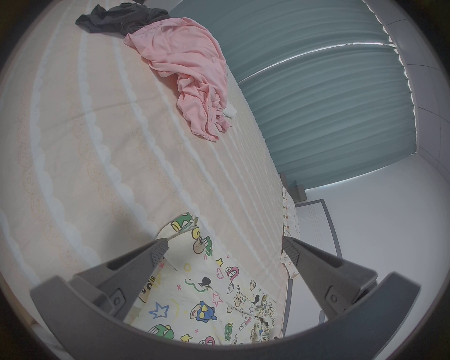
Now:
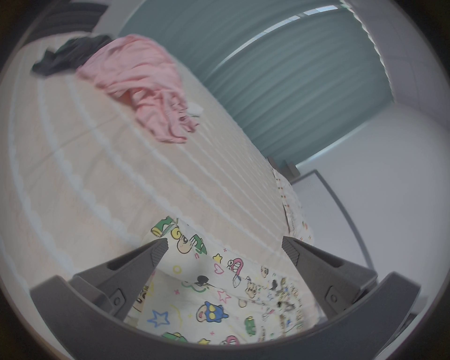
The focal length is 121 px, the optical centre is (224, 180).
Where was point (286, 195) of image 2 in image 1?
[289, 217]
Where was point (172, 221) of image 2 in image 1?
[191, 218]
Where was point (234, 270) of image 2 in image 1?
[229, 276]
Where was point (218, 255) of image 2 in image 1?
[220, 260]
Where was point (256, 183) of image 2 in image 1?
[266, 198]
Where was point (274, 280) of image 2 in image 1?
[257, 295]
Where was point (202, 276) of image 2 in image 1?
[206, 278]
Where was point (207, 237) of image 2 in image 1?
[215, 241]
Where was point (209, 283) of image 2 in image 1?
[210, 285]
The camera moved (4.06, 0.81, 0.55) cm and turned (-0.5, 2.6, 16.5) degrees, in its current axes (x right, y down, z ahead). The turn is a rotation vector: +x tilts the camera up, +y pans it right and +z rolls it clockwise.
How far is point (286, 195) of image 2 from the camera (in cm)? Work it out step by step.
Same point in image 1: (289, 217)
Lens distortion: too large to triangulate
Depth ≈ 89.9 cm
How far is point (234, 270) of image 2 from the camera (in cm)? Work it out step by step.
Same point in image 1: (229, 276)
Lens distortion: too large to triangulate
Depth ≈ 22.6 cm
